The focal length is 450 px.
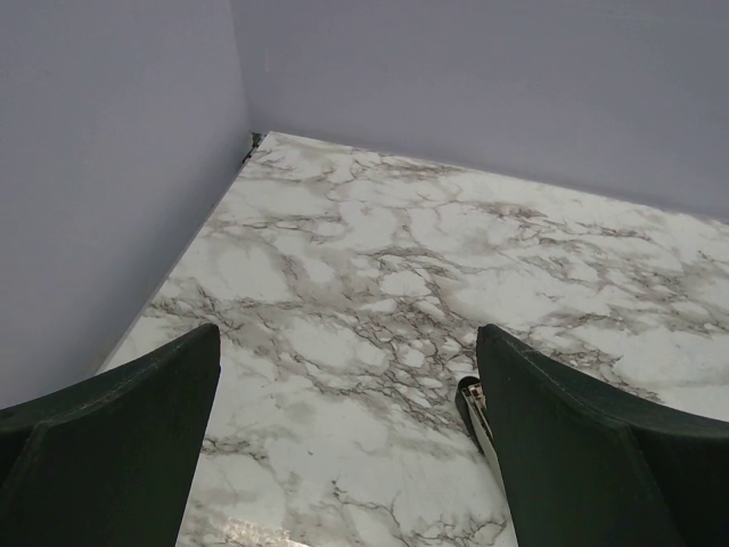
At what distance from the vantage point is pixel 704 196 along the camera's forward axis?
63.3 centimetres

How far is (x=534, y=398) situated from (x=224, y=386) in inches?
15.02

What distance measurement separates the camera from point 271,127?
716 millimetres

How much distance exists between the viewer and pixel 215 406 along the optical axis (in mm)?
416

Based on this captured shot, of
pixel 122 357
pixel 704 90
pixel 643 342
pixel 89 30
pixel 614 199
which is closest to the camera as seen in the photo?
pixel 89 30

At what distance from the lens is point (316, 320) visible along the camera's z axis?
0.484 metres

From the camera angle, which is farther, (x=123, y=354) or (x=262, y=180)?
(x=262, y=180)

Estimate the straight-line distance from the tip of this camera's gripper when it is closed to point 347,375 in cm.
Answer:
30.6

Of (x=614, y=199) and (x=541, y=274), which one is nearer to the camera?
(x=541, y=274)

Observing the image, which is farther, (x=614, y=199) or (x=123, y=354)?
(x=614, y=199)

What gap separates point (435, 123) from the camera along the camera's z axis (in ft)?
2.126

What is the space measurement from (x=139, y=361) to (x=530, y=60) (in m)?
0.600

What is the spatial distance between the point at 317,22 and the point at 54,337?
19.09 inches

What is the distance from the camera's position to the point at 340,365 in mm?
452

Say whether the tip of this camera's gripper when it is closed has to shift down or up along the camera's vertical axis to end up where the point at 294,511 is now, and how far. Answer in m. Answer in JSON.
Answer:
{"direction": "down", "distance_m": 0.172}

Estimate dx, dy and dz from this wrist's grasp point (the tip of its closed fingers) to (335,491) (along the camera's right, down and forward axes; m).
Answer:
(-0.021, 0.161, 0.226)

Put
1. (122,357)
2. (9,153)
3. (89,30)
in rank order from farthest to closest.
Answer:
(122,357)
(89,30)
(9,153)

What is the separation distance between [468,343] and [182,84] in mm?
445

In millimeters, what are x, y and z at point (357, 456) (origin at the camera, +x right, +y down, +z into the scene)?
(-9, 157, 395)

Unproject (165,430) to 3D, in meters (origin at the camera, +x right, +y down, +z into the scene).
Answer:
(-0.049, 0.037, 0.107)

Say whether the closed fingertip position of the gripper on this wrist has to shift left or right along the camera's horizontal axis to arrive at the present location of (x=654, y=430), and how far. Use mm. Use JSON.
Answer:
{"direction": "right", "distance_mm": 47}

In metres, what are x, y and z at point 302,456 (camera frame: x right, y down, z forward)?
(-0.057, 0.156, 0.392)

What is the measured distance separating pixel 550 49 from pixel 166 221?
0.518 m

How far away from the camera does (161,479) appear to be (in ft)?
0.344

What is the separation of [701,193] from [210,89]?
0.697 m

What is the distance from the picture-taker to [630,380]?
46.2 cm

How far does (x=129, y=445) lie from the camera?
0.091 metres
